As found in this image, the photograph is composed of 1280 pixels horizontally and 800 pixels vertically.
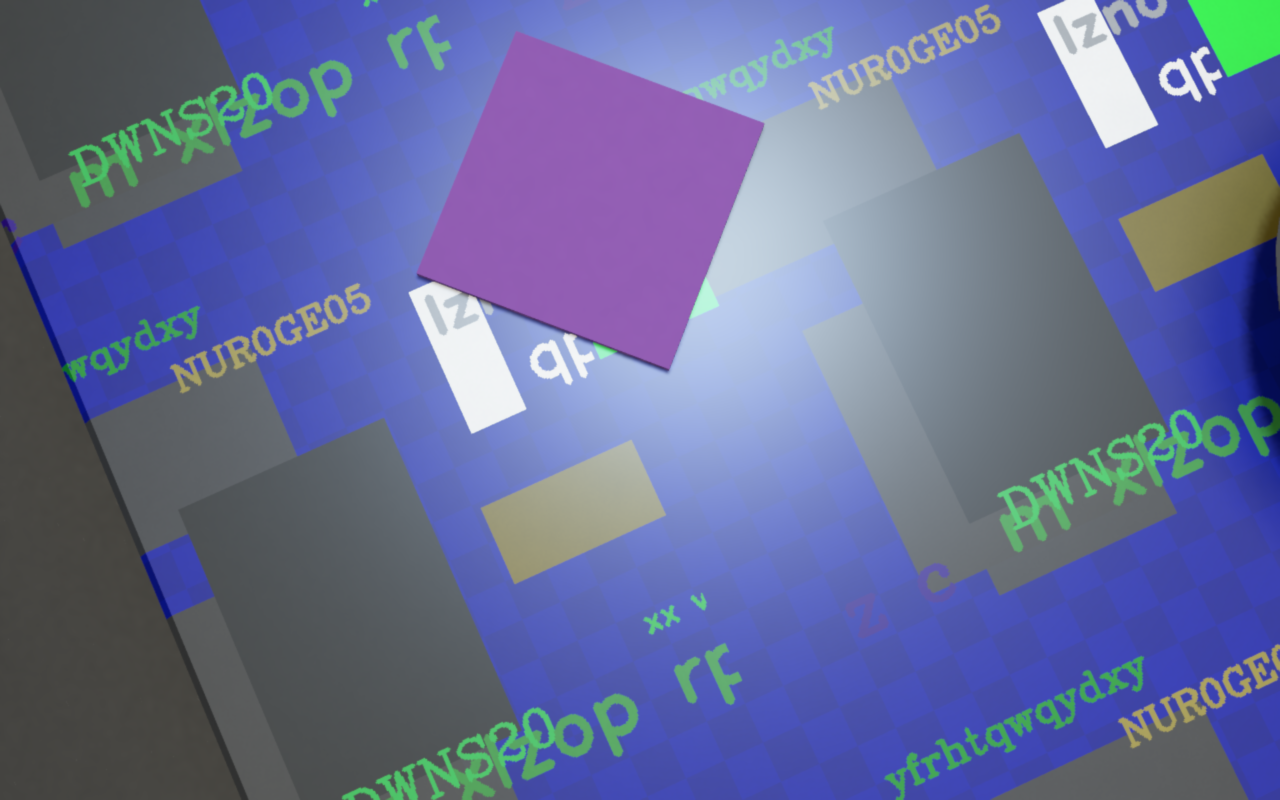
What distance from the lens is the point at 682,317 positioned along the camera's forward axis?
0.443m

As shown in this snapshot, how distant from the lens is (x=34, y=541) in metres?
0.862

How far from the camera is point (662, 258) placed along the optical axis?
0.445m

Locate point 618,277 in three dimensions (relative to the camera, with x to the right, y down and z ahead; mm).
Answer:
(-5, -29, 444)

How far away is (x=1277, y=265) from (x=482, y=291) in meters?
0.181

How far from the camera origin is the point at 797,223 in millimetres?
449

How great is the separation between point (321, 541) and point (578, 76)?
127 mm

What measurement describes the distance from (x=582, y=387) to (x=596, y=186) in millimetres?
49

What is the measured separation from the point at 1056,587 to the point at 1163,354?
6.2 centimetres

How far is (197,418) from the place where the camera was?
0.442 meters

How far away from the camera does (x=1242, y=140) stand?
452mm

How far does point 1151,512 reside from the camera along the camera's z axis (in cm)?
43.8

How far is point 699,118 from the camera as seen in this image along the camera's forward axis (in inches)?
17.71

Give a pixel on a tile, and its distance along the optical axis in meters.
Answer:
(591, 200), 0.447 meters

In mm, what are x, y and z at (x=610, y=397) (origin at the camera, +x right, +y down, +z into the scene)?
(-7, -1, 442)
